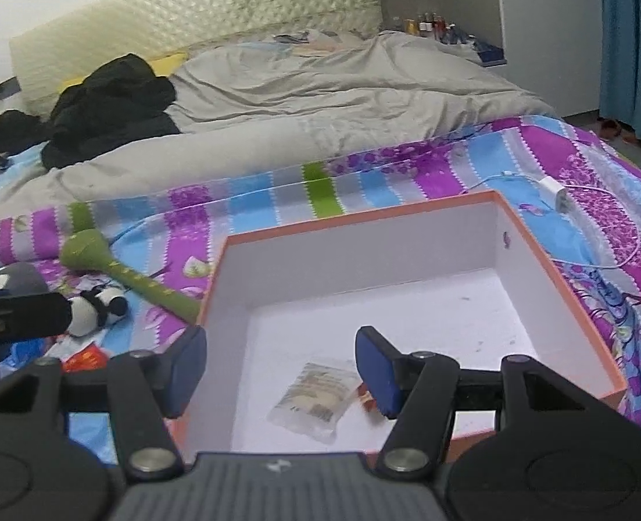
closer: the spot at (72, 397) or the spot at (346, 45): the spot at (72, 397)
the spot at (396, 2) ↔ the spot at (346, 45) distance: 853 mm
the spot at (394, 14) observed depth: 1861 mm
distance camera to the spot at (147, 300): 613 mm
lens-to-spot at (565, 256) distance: 526 mm
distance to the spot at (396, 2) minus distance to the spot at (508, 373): 1738 mm
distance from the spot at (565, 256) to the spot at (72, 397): 593 mm
